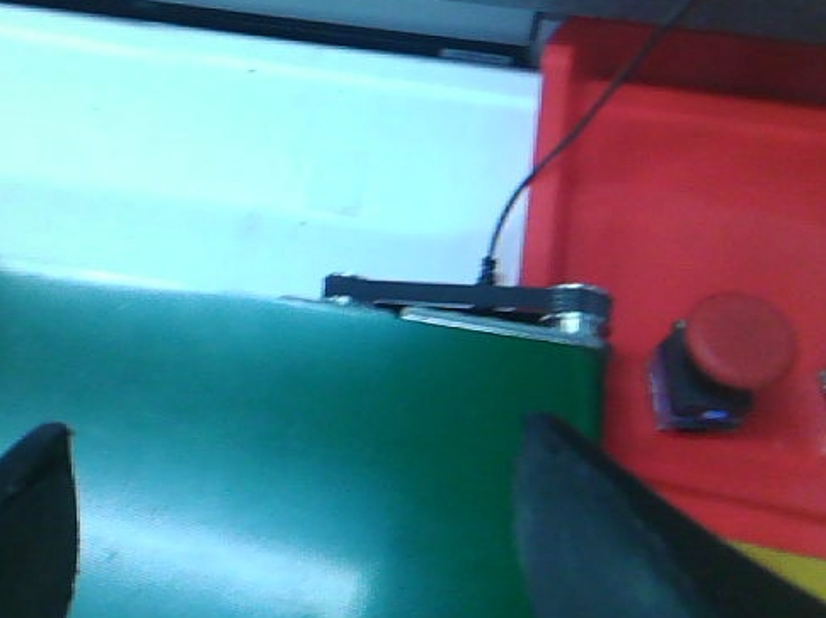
Seen from the wrist camera, the red button @ column 738, row 337 is offset from the fingertips by 6.2 inches to the right.
The forward offset of the red button @ column 738, row 337 from the gripper's fingertips along the gripper's pointing direction is 7.1 inches.
Looking down the gripper's axis, the fingertips are behind the red tray @ column 700, row 188 by 12.0 inches.
The off-center distance of the red tray @ column 700, row 188 from the gripper centerline is 7.7 inches to the right.
